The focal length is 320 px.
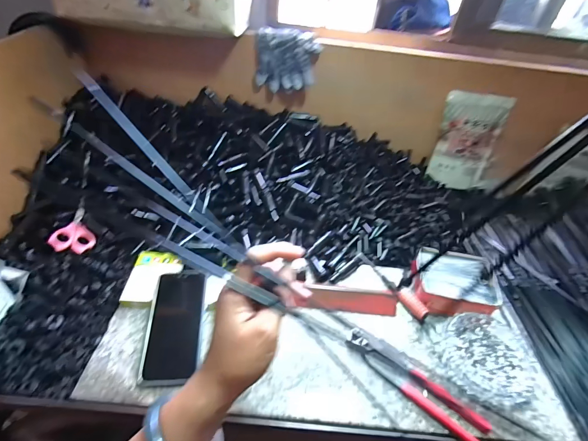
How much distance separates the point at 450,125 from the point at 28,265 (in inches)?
33.96

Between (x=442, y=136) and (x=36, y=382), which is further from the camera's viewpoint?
(x=442, y=136)

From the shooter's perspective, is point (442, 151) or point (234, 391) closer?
point (234, 391)

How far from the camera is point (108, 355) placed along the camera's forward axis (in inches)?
17.24

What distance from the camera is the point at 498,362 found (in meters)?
0.465

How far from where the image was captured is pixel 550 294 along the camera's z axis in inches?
21.92

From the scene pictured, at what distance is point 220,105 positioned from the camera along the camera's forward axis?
753mm

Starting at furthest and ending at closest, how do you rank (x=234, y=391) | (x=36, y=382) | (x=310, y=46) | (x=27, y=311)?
1. (x=310, y=46)
2. (x=27, y=311)
3. (x=36, y=382)
4. (x=234, y=391)

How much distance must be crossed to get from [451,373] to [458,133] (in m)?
0.524

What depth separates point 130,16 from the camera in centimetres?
57.6

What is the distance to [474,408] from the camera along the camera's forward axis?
1.407 ft

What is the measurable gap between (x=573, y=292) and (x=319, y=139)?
551 millimetres

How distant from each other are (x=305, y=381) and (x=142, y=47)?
2.681 feet

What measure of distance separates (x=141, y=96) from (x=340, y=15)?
1.820 ft

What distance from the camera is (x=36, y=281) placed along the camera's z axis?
1.639 feet

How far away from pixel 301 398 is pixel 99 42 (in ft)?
2.693

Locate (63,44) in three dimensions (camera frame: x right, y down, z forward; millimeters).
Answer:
(-479, -366, 669)

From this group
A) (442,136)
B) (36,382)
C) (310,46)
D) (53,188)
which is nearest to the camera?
(36,382)

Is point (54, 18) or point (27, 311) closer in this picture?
point (27, 311)

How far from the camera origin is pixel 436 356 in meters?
0.477

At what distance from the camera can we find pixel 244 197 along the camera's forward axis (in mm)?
613

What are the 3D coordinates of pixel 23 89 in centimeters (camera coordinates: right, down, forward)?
(-46.6, -22.6, 55.5)

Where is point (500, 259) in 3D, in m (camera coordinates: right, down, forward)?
(0.404, 0.076, 0.630)
